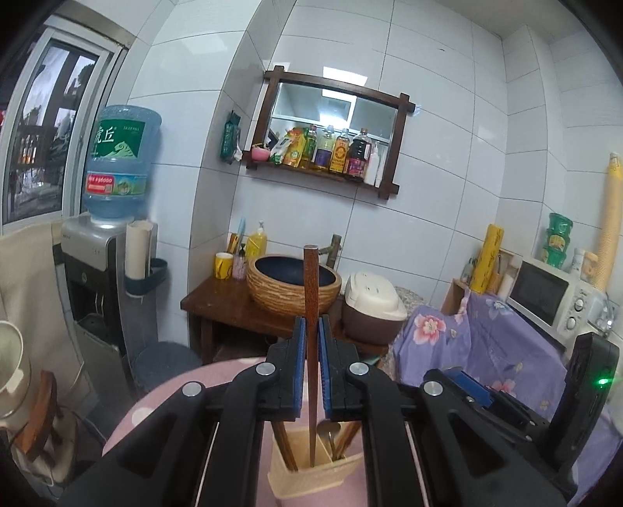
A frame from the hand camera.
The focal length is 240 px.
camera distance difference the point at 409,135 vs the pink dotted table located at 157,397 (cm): 66
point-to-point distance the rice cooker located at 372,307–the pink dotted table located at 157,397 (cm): 66
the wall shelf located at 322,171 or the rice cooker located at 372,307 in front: rice cooker
